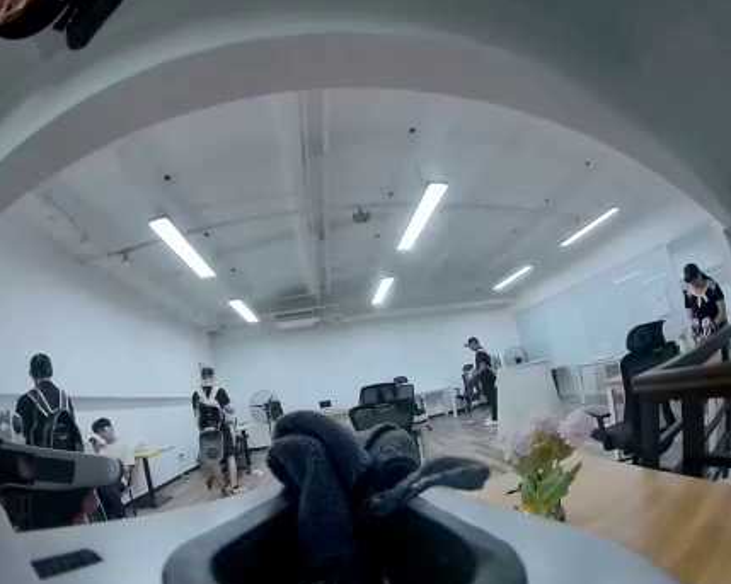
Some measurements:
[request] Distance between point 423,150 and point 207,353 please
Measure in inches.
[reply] Looks like 217.3 inches.
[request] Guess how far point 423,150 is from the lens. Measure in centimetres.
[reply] The camera is 295.6 centimetres from point 423,150.
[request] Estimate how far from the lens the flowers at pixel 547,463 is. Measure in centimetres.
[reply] About 29.4 centimetres.
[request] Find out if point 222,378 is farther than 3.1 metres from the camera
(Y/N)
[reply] Y
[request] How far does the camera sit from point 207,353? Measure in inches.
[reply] Around 197.7 inches.
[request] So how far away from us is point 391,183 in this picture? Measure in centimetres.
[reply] Estimated at 335.3 centimetres.
